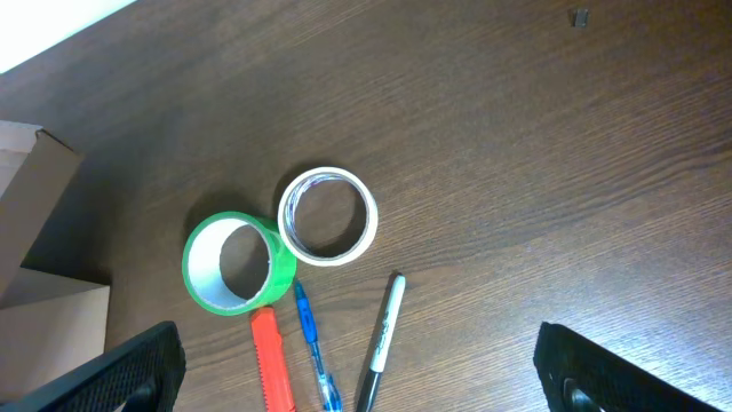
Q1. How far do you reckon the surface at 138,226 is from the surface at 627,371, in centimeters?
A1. about 43.8 cm

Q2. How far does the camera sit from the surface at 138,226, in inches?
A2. about 15.6 in

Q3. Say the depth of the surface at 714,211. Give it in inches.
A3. about 12.0 in

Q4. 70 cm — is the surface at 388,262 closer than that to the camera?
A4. yes

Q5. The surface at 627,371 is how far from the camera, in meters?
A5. about 0.068 m

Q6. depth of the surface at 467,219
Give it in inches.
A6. about 13.4 in

